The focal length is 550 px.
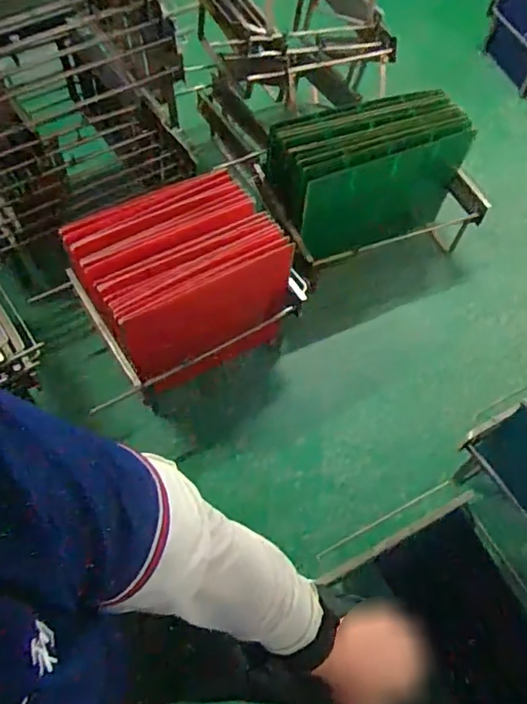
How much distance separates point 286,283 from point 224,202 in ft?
0.883

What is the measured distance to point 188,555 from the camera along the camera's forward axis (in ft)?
1.273

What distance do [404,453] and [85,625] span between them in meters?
1.211

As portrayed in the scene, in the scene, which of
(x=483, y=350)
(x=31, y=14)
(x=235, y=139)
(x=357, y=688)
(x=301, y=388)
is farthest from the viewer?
(x=235, y=139)

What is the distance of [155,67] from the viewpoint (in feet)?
4.785

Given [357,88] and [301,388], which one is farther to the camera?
[357,88]

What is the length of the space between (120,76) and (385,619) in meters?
1.410

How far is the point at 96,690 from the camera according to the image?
22.32 inches

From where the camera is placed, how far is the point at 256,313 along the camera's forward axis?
4.969ft

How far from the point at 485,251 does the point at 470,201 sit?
2.747 ft

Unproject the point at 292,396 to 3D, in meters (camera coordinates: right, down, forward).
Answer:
(0.089, 0.137, 1.677)

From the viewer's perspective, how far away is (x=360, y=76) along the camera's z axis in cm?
217.1

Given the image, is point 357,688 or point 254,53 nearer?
point 357,688

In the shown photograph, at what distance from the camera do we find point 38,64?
1.364 meters

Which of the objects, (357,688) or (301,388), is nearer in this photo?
(357,688)

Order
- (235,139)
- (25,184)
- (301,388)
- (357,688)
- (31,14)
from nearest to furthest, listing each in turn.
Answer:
1. (357,688)
2. (31,14)
3. (25,184)
4. (301,388)
5. (235,139)

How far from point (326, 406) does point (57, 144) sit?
1.077 m

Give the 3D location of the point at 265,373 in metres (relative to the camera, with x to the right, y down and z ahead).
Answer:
(0.006, 0.065, 1.651)

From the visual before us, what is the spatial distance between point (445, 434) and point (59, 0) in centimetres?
150.7

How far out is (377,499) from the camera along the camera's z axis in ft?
5.063

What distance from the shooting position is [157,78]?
150.7 centimetres

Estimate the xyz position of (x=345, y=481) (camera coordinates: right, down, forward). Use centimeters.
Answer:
(23.5, 37.1, 157.5)

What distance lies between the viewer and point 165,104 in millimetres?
1648
